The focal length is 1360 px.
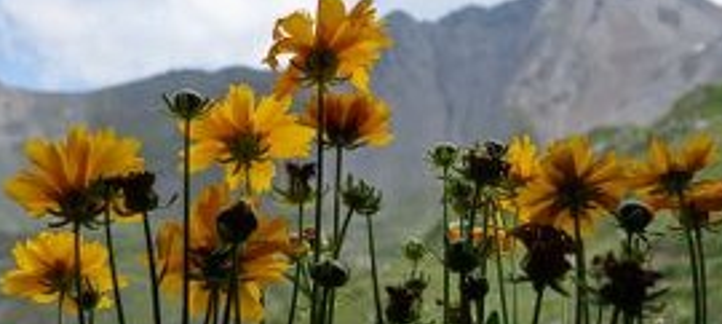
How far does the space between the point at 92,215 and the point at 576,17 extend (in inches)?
243

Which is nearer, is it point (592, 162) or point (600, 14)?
point (592, 162)

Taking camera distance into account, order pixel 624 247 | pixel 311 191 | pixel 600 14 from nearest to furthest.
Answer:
pixel 624 247 < pixel 311 191 < pixel 600 14

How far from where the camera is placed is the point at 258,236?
0.83 meters

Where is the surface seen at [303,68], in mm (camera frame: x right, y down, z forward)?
(-37, -60, 874)

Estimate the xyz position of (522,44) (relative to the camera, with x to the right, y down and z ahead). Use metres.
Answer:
(0.72, -0.52, 6.05)

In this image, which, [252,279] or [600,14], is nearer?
[252,279]

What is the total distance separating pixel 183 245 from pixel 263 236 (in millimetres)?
56

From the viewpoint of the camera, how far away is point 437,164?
37.5 inches

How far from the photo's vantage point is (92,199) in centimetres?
80

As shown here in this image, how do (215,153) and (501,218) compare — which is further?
(501,218)

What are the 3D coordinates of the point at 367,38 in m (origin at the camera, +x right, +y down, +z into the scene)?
(0.00, -0.08, 0.87)

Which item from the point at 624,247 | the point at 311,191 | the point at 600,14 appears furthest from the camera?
the point at 600,14

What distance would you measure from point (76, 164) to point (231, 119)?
115 millimetres

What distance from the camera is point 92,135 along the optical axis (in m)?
0.81

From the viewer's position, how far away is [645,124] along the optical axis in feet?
18.3

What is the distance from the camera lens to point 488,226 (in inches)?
37.3

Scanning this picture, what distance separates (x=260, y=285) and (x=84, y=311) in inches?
4.4

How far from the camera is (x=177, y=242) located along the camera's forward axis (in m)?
0.86

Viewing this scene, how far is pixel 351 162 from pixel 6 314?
148 inches

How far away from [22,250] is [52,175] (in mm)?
125

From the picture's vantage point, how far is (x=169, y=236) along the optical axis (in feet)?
2.81

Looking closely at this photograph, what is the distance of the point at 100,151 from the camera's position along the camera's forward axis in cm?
80
